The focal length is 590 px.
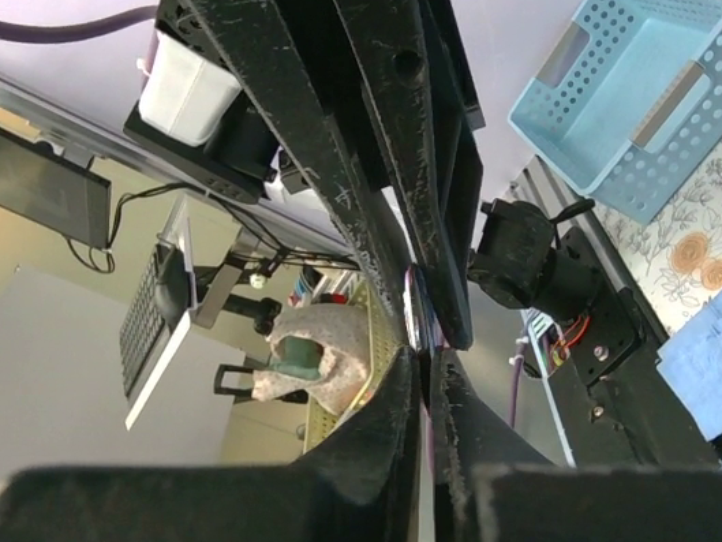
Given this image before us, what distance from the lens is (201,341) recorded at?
282.6 cm

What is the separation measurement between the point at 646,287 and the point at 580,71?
34.8cm

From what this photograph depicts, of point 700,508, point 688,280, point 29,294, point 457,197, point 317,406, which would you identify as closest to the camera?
point 700,508

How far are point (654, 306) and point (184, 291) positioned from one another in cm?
54.4

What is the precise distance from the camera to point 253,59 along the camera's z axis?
0.162 meters

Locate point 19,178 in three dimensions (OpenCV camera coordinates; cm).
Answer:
(-41.3, -11.3, 77.3)

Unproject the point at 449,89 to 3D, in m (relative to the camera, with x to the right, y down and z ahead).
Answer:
(0.029, -0.059, 0.191)

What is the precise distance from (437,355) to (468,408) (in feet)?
0.110

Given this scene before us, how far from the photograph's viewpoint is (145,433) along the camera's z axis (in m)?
2.374

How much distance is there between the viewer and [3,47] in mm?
759

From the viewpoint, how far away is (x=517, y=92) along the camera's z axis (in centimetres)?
78.2

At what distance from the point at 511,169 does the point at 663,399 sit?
47.7 cm

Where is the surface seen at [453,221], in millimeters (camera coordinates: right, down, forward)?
(32, -17, 198)

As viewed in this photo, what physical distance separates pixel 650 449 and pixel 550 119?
474mm

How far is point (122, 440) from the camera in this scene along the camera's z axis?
231.8 cm

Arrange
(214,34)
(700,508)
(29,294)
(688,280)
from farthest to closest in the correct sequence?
(29,294) > (688,280) > (214,34) > (700,508)

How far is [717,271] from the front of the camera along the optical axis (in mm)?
448

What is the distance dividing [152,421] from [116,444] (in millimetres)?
161

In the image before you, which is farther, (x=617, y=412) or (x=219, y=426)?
(x=219, y=426)

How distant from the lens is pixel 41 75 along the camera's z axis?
0.777 meters

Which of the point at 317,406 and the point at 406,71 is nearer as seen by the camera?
the point at 406,71

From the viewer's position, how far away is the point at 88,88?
0.784 meters
